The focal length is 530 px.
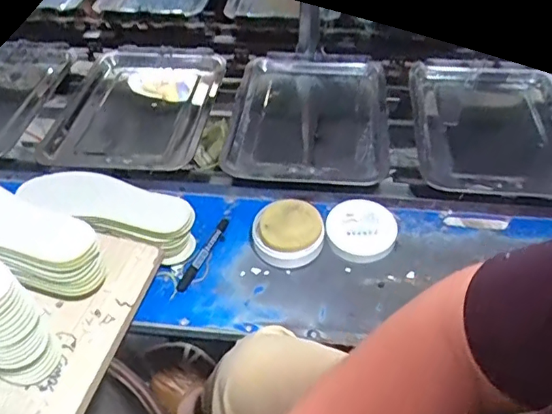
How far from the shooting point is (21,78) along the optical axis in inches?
42.90

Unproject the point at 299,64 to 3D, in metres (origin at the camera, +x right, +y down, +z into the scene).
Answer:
(0.053, -0.318, 1.173)

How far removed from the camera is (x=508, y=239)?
81.7 cm

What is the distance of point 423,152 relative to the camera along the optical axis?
0.985 m

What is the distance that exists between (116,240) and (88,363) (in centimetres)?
18.6

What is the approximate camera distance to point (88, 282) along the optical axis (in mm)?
641

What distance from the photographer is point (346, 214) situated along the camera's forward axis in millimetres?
826

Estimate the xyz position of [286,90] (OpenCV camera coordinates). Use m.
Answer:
(0.025, -0.286, 1.285)

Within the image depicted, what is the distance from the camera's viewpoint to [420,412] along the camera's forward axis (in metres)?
0.356

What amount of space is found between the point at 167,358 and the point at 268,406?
60.7 centimetres

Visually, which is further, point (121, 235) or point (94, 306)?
point (121, 235)

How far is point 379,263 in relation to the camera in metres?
0.778

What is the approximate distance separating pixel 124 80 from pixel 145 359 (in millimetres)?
608

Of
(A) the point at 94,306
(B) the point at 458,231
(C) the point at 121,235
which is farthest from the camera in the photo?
(B) the point at 458,231

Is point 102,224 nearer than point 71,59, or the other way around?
point 102,224

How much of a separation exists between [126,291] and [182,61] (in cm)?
61.7

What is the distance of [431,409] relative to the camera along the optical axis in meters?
0.350

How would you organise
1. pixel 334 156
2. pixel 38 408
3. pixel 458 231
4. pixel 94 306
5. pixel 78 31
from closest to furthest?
pixel 38 408
pixel 94 306
pixel 458 231
pixel 334 156
pixel 78 31

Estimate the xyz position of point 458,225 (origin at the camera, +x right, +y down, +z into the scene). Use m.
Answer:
(0.294, 0.029, 0.846)

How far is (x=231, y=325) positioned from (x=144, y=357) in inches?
21.49

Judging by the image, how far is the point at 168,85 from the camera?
110.6 centimetres

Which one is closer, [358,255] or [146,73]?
[358,255]

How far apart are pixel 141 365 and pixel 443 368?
0.954 meters
